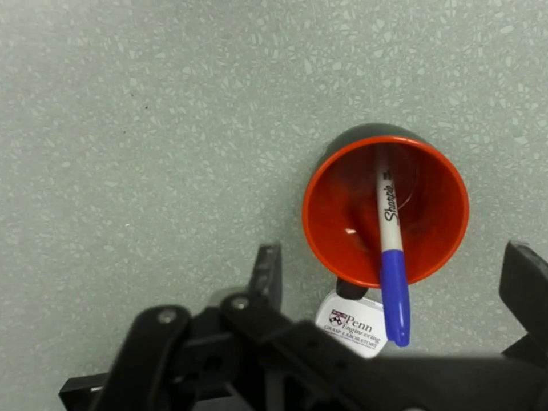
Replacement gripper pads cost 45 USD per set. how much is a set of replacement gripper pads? A set costs 45 USD.
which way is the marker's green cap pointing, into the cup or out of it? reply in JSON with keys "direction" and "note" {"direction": "out of the cup", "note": "the cap is blue, not green"}
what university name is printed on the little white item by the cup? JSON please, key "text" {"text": "Penn"}
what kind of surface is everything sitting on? speckled grey-green surface
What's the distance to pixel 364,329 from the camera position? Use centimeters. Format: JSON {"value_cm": 33.0}
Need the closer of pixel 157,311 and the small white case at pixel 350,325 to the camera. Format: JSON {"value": "pixel 157,311"}
